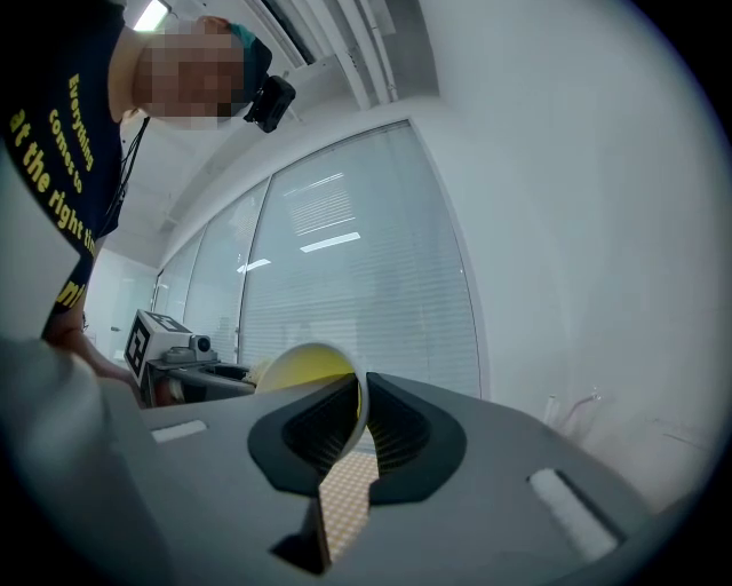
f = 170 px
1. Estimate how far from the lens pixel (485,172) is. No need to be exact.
532 mm.
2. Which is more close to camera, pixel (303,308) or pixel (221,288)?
Pixel (303,308).
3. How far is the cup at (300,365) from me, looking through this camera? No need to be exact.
123 mm.
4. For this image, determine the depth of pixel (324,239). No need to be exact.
740 mm.
